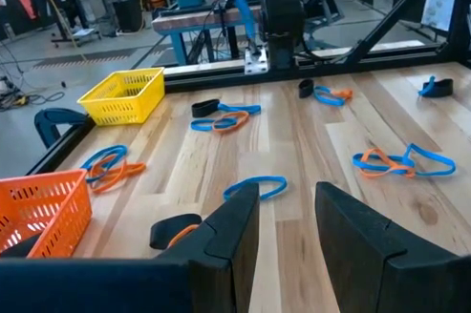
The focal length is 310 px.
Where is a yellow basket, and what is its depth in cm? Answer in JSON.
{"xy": [119, 102], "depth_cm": 52.7}
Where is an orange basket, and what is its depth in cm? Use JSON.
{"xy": [24, 206], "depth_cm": 35.2}
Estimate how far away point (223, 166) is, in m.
0.42
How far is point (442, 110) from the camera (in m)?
0.48
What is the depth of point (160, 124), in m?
0.55
